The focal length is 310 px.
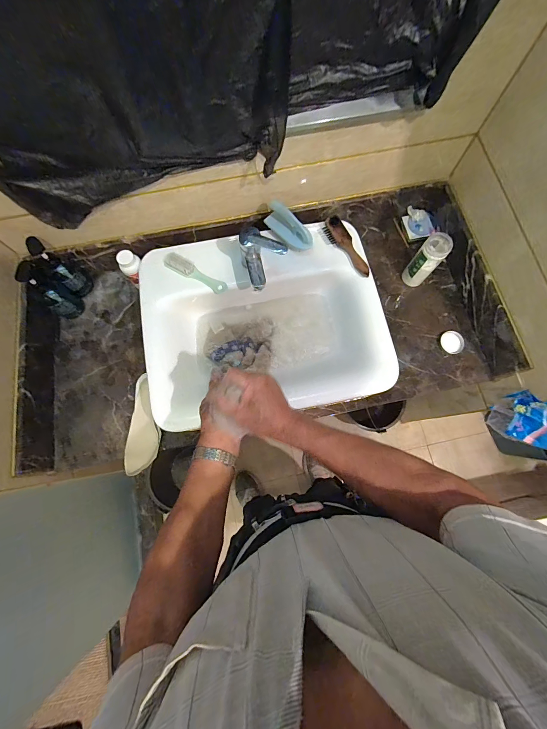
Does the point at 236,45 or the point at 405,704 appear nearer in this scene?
the point at 405,704

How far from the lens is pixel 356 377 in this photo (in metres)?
0.680

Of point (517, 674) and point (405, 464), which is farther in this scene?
point (405, 464)

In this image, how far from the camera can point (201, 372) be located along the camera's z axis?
2.396 ft

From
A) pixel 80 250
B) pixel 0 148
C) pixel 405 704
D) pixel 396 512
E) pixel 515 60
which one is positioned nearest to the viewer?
pixel 405 704

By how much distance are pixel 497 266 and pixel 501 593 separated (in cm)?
69.5

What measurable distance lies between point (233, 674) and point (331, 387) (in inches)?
20.81

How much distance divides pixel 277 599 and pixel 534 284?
0.723 meters

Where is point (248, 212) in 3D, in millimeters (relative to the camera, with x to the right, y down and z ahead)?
(-63, -375, 763)

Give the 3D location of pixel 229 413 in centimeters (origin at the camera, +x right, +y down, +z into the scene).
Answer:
(-6.5, 7.3, 45.8)

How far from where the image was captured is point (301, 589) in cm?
26.3

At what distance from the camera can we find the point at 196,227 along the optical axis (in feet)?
2.558

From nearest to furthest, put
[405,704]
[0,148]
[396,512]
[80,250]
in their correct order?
[405,704] → [396,512] → [0,148] → [80,250]

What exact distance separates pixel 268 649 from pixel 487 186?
2.881 ft

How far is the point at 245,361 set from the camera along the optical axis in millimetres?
752

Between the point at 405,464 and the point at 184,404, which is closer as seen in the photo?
the point at 405,464

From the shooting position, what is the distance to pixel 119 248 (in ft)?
2.501

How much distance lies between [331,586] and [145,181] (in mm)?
704

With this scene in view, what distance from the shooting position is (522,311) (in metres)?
0.650

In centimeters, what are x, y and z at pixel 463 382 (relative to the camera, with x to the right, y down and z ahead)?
(47.0, 4.4, 76.1)

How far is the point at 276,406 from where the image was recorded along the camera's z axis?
17.60 inches

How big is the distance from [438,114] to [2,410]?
3.449 ft

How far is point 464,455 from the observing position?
4.336 ft
